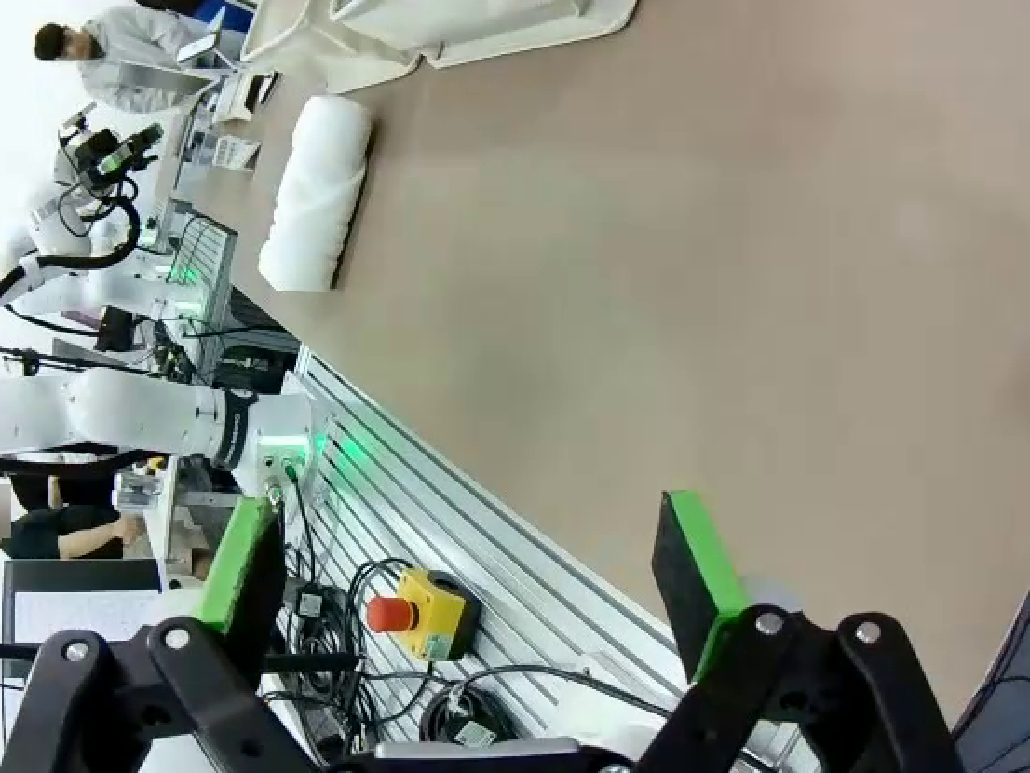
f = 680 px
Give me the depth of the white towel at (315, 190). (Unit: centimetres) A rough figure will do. 68 cm
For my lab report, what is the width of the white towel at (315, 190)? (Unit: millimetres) 85 mm
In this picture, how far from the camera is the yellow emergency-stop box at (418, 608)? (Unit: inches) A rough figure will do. 25 in
